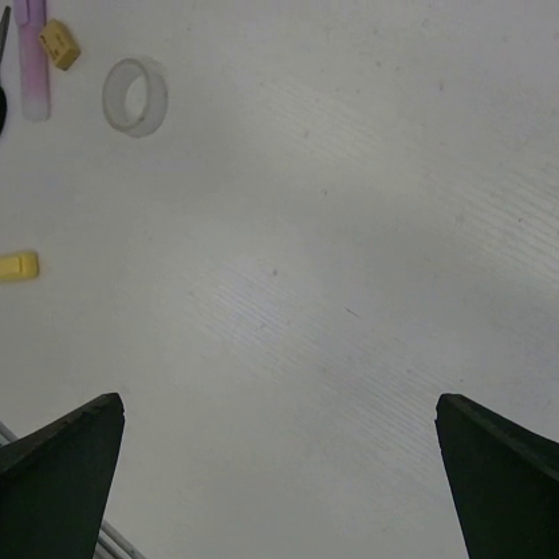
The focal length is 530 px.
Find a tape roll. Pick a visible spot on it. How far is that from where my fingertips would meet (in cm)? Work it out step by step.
Where the fingertips would meet: at (277, 408), depth ≈ 14.9 cm
Tape roll: at (123, 74), depth ≈ 40.1 cm
Ahead = object depth - fingertip depth = 40.1 - 14.9 = 25.2 cm
Right of the fingertips ≈ -12.1 cm
Down from the fingertips ≈ -21.5 cm
Total distance = √(ahead² + right² + down²) = √(25.2² + (-12.1)² + (-21.5)²) = 35.3 cm
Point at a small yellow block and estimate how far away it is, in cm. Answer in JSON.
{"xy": [60, 47], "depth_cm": 42.0}
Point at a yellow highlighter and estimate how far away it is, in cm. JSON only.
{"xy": [19, 267], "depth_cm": 46.1}
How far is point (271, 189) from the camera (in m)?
0.37
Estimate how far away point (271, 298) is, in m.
0.37
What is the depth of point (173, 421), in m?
0.42
